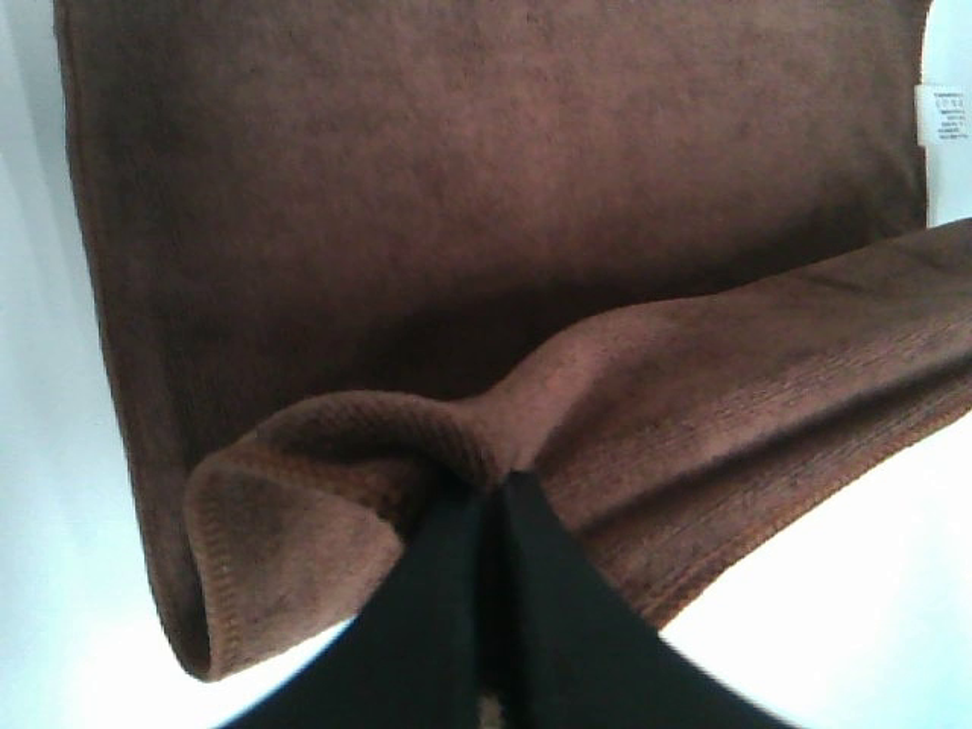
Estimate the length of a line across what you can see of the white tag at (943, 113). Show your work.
Actual span ≈ 2.5 cm
Opposite edges: (943, 85), (943, 143)
Span in the image = 143 - 85 = 58 px
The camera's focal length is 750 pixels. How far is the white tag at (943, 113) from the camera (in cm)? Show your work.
Depth = focal length · actual span / span in the image = 750 · 2.5 / 58 = 32.3 cm
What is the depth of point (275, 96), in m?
0.183
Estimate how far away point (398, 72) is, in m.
0.199
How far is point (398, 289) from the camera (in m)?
0.203
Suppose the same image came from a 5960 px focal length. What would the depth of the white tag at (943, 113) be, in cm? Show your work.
Depth = focal length · actual span / span in the image = 5960 · 2.5 / 58 = 256.9 cm
